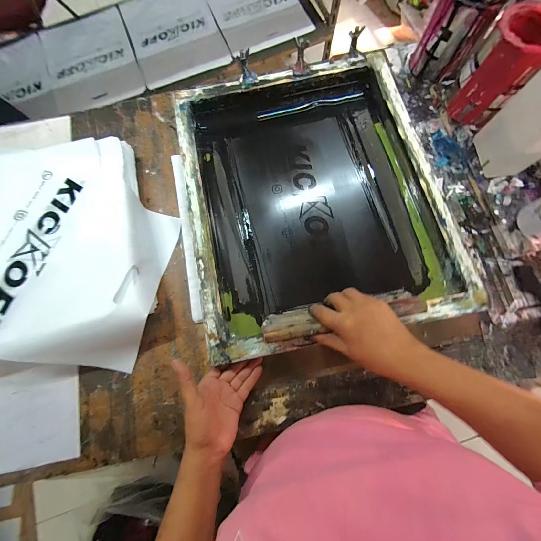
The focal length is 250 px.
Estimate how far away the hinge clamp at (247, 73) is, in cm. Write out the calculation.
Opposite edges: (239, 51), (250, 86)
Physical span ≈ 7.7 cm
Apparent span = √((250 − 239)² + (86 − 51)²) = 37 px
Distance from the camera = focal length × physical span / apparent span = 250 × 7.7 / 37 = 52.0 cm
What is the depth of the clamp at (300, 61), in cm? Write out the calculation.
Opposite edges: (301, 38), (301, 76)
Physical span ≈ 7.7 cm
Apparent span = 76 − 38 = 38 px
Distance from the camera = focal length × physical span / apparent span = 250 × 7.7 / 38 = 50.7 cm
